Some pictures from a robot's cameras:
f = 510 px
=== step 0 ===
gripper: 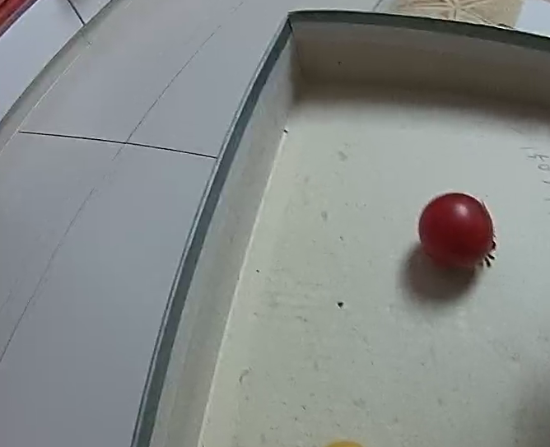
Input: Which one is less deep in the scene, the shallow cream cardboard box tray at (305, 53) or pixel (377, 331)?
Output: Pixel (377, 331)
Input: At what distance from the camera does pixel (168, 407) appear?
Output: 0.124 meters
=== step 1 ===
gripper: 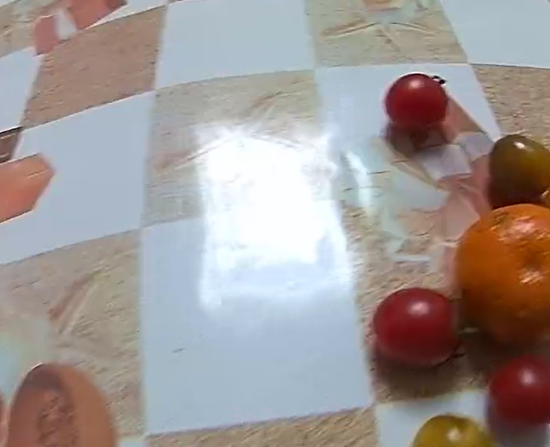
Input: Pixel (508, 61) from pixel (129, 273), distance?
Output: 0.173 meters
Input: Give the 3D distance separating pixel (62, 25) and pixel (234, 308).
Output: 0.196 meters
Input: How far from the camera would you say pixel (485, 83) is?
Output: 0.190 meters
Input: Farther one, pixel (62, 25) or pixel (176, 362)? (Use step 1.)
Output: Pixel (62, 25)
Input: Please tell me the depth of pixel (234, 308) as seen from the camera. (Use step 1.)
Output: 0.146 meters
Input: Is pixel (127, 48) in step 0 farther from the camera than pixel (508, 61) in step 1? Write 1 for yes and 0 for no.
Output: 1
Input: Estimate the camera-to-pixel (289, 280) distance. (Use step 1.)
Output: 0.150 meters
